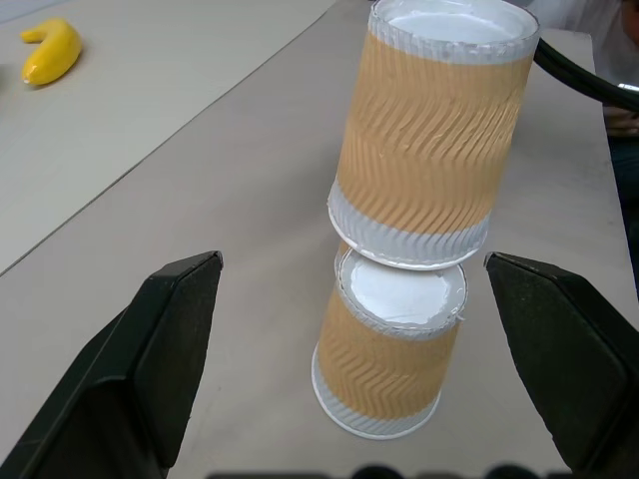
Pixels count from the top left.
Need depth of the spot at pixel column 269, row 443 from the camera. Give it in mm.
180 millimetres

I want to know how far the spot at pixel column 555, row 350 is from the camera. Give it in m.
0.074 metres

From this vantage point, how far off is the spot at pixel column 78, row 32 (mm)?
527 millimetres

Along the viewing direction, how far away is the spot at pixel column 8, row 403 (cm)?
19.2 centimetres

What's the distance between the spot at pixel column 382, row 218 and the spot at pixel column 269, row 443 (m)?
0.120 metres

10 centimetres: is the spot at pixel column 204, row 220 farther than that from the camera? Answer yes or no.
Yes

